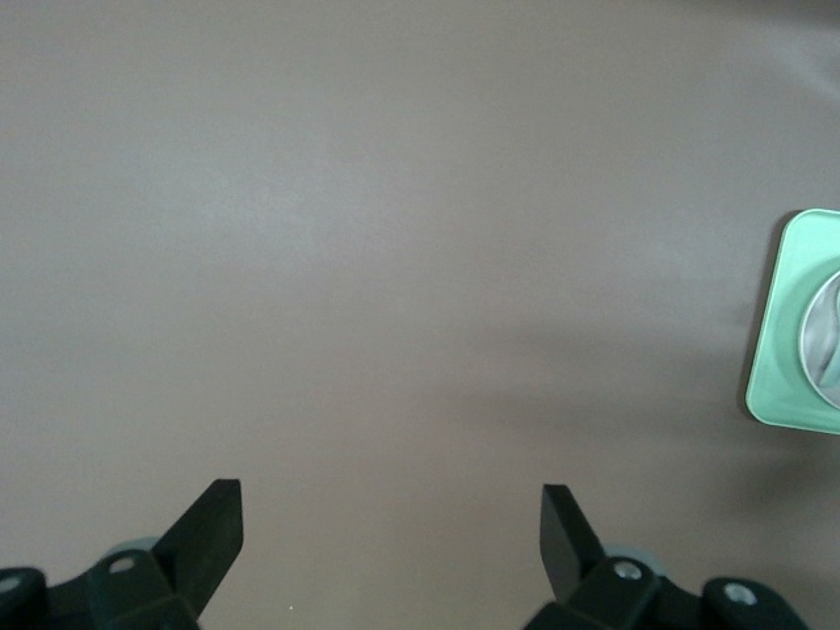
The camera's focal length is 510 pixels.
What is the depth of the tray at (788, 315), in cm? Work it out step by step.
Real size ≈ 25.6 cm
Edges: (791, 218), (791, 427)
Apparent size = 427 − 218 = 209 px
Distance from the camera = focal length × real size ÷ apparent size = 510 × 25.6 ÷ 209 = 62.5 cm
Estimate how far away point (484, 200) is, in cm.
61.2
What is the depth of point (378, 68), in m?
0.598
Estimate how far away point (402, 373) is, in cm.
63.4
